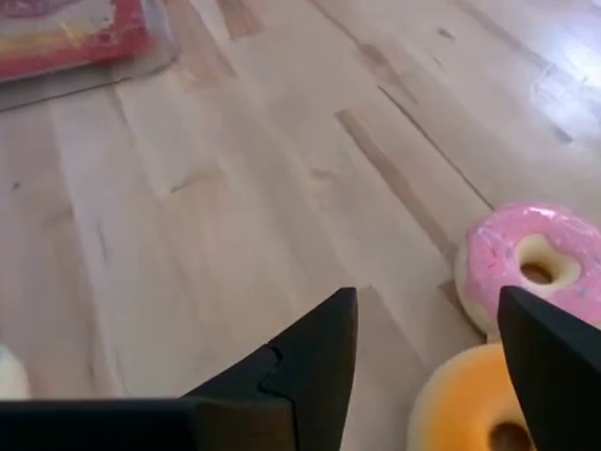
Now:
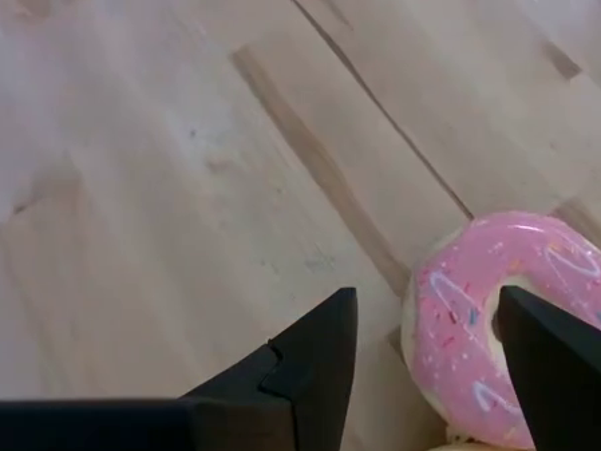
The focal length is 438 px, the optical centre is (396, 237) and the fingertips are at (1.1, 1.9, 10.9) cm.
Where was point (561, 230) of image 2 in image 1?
[566, 213]
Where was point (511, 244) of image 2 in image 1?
[533, 213]
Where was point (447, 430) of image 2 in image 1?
[488, 338]
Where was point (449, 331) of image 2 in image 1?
[491, 259]
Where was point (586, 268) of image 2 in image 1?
[585, 230]
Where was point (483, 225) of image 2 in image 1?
[511, 205]
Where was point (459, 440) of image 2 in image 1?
[496, 347]
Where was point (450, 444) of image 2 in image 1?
[487, 344]
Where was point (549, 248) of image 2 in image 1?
[558, 218]
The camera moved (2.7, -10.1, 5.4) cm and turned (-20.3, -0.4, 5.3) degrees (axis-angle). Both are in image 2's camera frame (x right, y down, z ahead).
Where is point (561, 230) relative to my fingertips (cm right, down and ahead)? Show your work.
In image 1: (566, 213)
Lens distortion: small
Without the rotation = (566, 213) rotated by (20.3, 0.4, -5.3) degrees = (575, 29)
Parallax in y = 29 - 230 = -201 px
Pixels from centre = 29 - 237 = -208 px
Depth = (focal length * move down - pixels from centre * move ahead) / parallax = (438 * (-10.1) - (-208) * 5.4) / (-201) = (-4423.8 - (-1123.2)) / (-201) = -3300.6 / (-201) = 16.4 cm
Right of the camera = (x - centre x) * depth / focal length = (561 - 396) * 16.4 / 438 = 6.2 cm
Down from the camera = (y - centre y) * depth / focal length = (230 - 237) * 16.4 / 438 = -0.3 cm
Offset = (right, down, depth) - fingertips = (6.2, -0.3, 16.4) - (1.1, 1.9, 10.9) = (5.1, -2.2, 5.5) cm
Would the fingertips close on that exact spot? no
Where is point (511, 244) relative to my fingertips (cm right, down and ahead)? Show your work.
In image 1: (533, 213)
Lens distortion: small
Without the rotation = (533, 213) rotated by (20.3, 0.4, -5.3) degrees = (539, 32)
Parallax in y = 32 - 244 = -212 px
Pixels from centre = 32 - 237 = -205 px
Depth = (focal length * move down - pixels from centre * move ahead) / parallax = (438 * (-10.1) - (-205) * 5.4) / (-212) = (-4423.8 - (-1107)) / (-212) = -3316.8 / (-212) = 15.6 cm
Right of the camera = (x - centre x) * depth / focal length = (511 - 396) * 15.6 / 438 = 4.1 cm
Down from the camera = (y - centre y) * depth / focal length = (244 - 237) * 15.6 / 438 = 0.2 cm
Offset = (right, down, depth) - fingertips = (4.1, 0.2, 15.6) - (1.1, 1.9, 10.9) = (3.0, -1.7, 4.7) cm
Would the fingertips close on that exact spot? no
